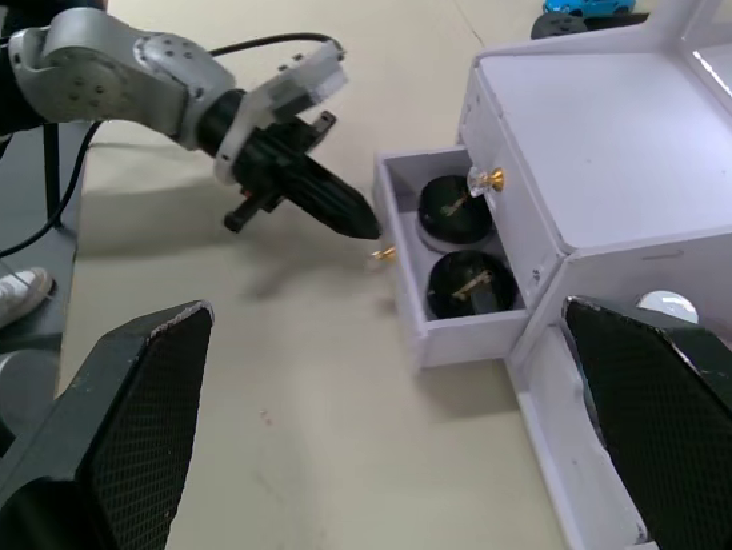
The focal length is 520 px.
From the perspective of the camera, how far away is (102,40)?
1.020 ft

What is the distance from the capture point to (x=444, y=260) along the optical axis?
1.082ft

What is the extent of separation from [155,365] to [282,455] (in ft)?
0.80

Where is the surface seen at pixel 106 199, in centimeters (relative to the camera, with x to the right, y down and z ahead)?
(-20.7, -6.0, 40.5)

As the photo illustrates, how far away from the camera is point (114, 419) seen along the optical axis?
0.06 meters

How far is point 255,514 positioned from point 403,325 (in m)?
0.14

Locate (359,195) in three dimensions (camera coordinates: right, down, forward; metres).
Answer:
(-0.005, -0.054, 0.353)

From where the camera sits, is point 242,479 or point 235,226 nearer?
point 242,479

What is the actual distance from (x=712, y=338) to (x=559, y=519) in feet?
0.79

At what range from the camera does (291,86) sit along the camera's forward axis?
30.3 cm

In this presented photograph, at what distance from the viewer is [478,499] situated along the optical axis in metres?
0.29

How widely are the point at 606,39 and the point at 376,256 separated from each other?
0.664ft

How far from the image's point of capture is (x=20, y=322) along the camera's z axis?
1.19 metres

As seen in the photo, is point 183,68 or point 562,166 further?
point 183,68

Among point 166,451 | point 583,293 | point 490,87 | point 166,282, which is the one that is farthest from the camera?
point 166,282

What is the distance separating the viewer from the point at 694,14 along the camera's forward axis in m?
0.32

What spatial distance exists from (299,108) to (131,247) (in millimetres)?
168

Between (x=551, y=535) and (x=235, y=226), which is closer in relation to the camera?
(x=551, y=535)

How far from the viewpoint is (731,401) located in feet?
0.22

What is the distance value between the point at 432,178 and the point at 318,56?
0.394 feet

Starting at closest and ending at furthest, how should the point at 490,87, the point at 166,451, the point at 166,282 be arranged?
1. the point at 166,451
2. the point at 490,87
3. the point at 166,282

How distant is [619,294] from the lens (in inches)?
10.34

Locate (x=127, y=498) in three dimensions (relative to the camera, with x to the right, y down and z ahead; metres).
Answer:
(-0.030, 0.028, 0.064)
